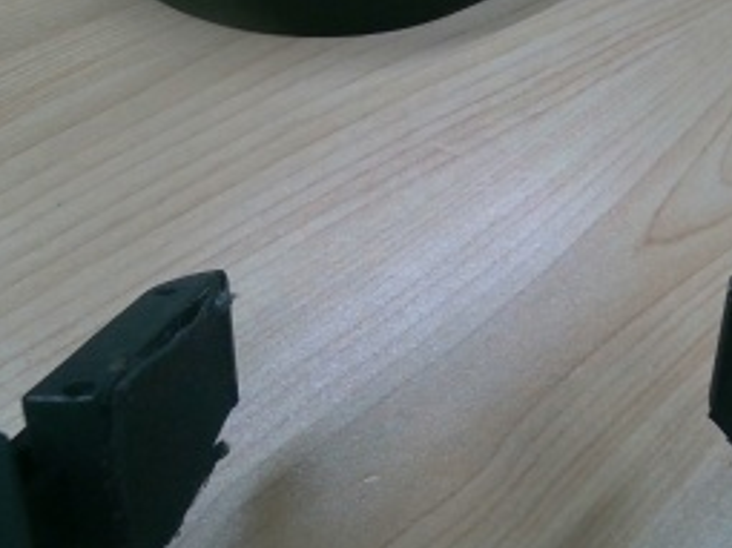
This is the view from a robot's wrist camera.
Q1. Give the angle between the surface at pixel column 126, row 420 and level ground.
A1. 81°.

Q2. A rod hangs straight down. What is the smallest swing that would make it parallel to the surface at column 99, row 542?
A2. 42°.

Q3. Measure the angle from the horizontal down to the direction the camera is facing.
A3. 57°.

